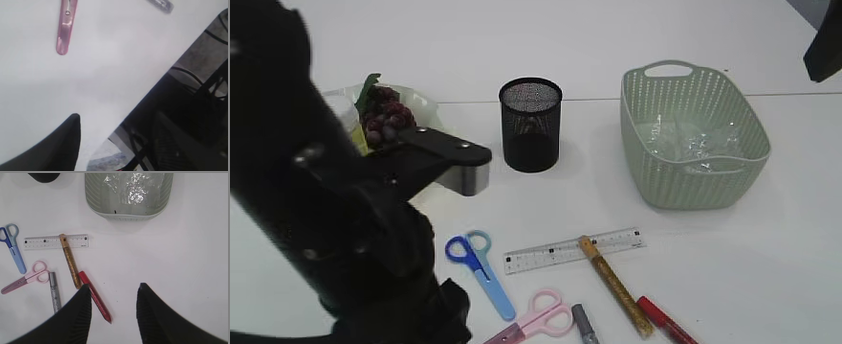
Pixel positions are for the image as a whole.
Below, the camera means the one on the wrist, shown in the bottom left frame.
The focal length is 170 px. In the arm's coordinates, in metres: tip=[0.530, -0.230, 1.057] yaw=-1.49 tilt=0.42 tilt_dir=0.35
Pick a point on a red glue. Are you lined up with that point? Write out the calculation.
Red glue: pixel (95, 296)
Going straight down, the gripper lands at: (125, 259)
Offset right in the image ≈ -0.067 m
Offset up in the image ≈ -0.080 m
Image right, in the arm's axes = (cos(yaw), sin(yaw)) = (cos(-1.49), sin(-1.49)) = (0.081, -0.997)
Image up, in the arm's axes = (-sin(yaw), cos(yaw)) = (0.997, 0.081)
Move = offset right * image right + offset up * image up = -0.067 * (0.081, -0.997) + (-0.080) * (0.997, 0.081) = (-0.085, 0.060) m
Target = tip + move = (0.530, -0.230) + (-0.085, 0.060) = (0.445, -0.170) m
Length of the move = sqrt((-0.085)^2 + 0.060^2) = 0.104 m
Lined up (within 0.02 m)? 0.104 >= 0.02, so no
